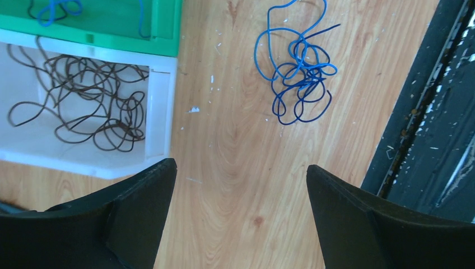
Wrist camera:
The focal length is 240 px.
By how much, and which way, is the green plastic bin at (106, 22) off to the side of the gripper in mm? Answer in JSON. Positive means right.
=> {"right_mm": -149}
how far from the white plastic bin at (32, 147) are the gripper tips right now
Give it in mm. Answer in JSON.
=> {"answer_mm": 230}
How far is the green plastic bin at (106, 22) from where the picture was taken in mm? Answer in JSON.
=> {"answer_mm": 258}
